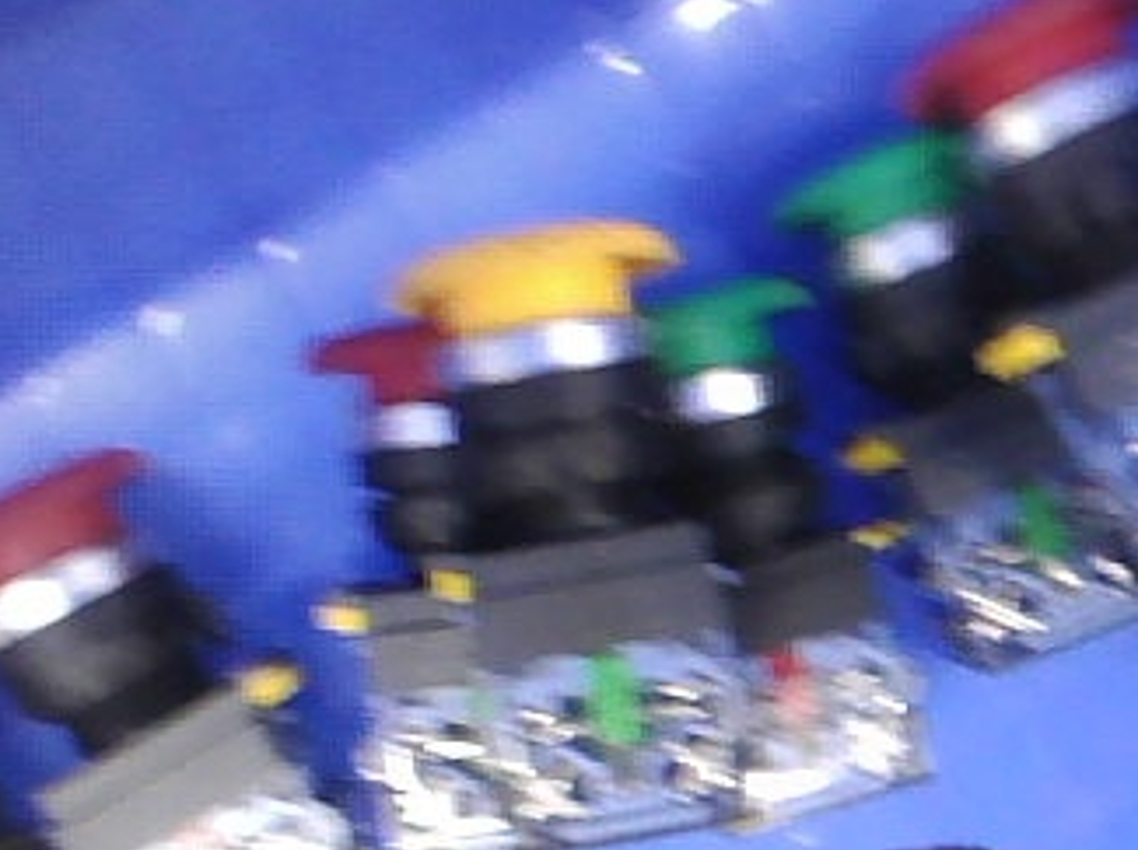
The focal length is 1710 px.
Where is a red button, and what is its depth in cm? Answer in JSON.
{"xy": [1073, 22], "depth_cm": 22.2}
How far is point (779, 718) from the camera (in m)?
0.249
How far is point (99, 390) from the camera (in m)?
0.270
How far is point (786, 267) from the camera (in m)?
0.279
